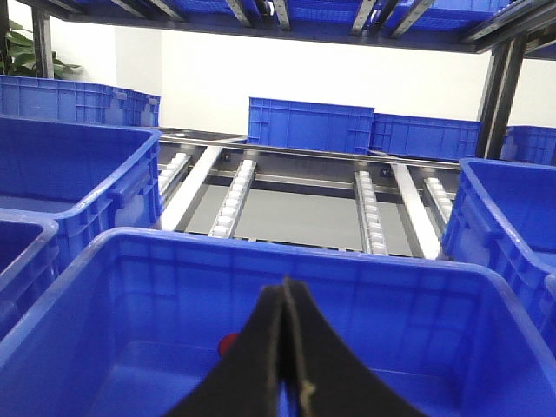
The actual distance between pixel (187, 328) and pixel (265, 26) is close to 171 centimeters.
Pixel (519, 351) and pixel (486, 89) sit about 168 centimeters from each other.
Of pixel (306, 116) and pixel (303, 315), the shallower in depth is pixel (303, 315).
Between pixel (187, 328) and pixel (519, 351), the one lying at greater depth is pixel (187, 328).
In camera coordinates, pixel (499, 111) has a depth of 177 centimeters.
Pixel (265, 26) has a depth from the camera of 195 centimeters.
